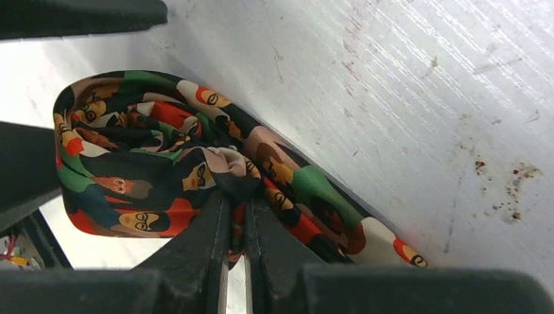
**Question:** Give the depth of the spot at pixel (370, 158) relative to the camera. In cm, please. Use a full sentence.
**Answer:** The distance from the camera to the spot at pixel (370, 158) comes out to 11.6 cm.

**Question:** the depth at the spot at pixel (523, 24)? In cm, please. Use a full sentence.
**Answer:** From where the picture was taken, the spot at pixel (523, 24) is about 8.3 cm away.

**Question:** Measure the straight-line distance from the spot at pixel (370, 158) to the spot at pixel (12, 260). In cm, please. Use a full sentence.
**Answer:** As the crow flies, the spot at pixel (370, 158) to the spot at pixel (12, 260) is 50.9 cm.

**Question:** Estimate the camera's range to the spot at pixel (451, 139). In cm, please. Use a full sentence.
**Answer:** Along the camera's viewing axis, the spot at pixel (451, 139) is 10.0 cm out.

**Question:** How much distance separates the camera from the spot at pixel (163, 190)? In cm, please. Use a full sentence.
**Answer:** The spot at pixel (163, 190) appears at a camera distance of 13.2 cm.

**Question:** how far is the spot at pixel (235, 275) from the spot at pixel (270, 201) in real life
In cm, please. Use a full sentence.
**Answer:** The real-world distance between the spot at pixel (270, 201) and the spot at pixel (235, 275) is approximately 6.3 cm.

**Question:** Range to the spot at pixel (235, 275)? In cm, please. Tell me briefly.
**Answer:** The depth of the spot at pixel (235, 275) is 18.3 cm.

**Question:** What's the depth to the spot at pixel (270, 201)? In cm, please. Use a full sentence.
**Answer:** The depth at the spot at pixel (270, 201) is 13.5 cm.

